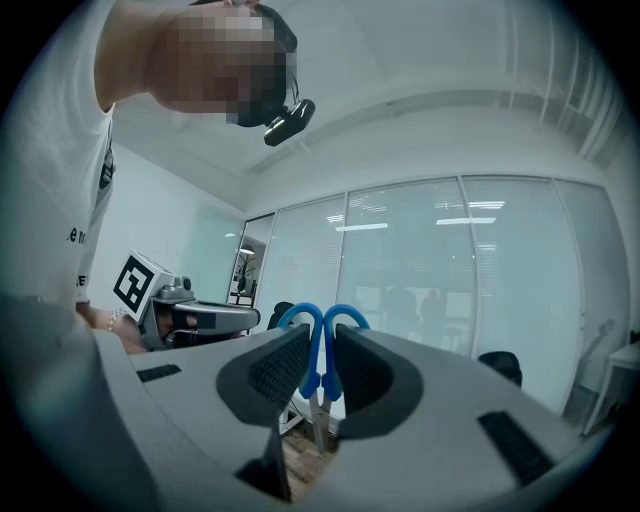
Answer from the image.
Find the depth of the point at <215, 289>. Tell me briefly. 2.1 m.
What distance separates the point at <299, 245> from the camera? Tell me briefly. Somewhere near 1.6 m.
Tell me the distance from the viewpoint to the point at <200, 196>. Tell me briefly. 1.9 m, roughly.
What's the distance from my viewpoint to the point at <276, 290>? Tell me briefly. Close to 1.6 m.
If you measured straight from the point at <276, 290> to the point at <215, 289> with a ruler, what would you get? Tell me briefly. roughly 1.3 m
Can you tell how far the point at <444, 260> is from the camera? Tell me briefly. I'd estimate 0.9 m.
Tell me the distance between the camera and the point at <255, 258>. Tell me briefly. Roughly 2.3 m from the viewpoint.
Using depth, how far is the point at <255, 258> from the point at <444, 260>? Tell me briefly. Around 2.4 m, point to point.
